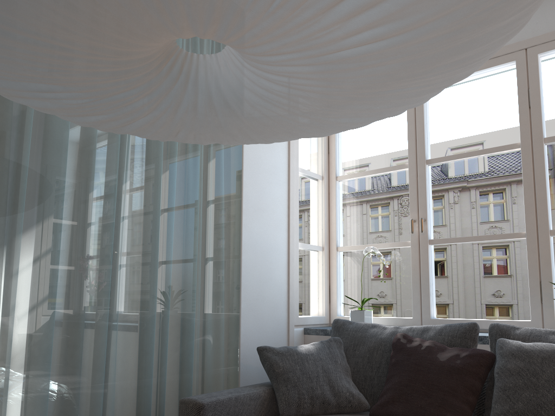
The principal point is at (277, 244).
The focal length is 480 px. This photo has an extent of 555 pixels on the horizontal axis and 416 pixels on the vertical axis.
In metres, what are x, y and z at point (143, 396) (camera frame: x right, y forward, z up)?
(-0.62, 2.21, -0.70)

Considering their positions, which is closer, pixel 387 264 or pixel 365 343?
pixel 365 343

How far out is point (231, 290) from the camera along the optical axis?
2719 millimetres

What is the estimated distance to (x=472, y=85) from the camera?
2699cm

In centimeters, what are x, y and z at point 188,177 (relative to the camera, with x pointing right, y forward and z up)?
(-47, 252, 35)

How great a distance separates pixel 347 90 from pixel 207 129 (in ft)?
1.40

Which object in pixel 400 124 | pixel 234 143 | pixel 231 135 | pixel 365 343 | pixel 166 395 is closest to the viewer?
pixel 231 135

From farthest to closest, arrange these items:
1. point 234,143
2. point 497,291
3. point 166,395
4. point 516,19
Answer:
point 497,291 → point 166,395 → point 234,143 → point 516,19

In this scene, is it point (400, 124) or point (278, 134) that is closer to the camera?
point (278, 134)

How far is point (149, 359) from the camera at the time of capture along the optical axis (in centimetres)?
225

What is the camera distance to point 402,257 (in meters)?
62.5

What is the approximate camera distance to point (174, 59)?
1079 mm

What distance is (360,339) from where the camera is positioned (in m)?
2.60

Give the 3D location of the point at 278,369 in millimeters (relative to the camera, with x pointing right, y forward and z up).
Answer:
(7, 2373, -622)

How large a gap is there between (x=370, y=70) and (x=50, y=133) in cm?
148

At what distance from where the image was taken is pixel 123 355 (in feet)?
7.05

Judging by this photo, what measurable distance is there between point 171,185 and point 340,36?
1.70m

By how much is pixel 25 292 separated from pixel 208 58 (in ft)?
4.11

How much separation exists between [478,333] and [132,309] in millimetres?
1642

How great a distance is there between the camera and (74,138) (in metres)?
2.04

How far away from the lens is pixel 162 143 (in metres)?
2.41

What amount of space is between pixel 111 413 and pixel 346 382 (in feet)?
3.65

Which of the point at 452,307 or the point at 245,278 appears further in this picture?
the point at 452,307
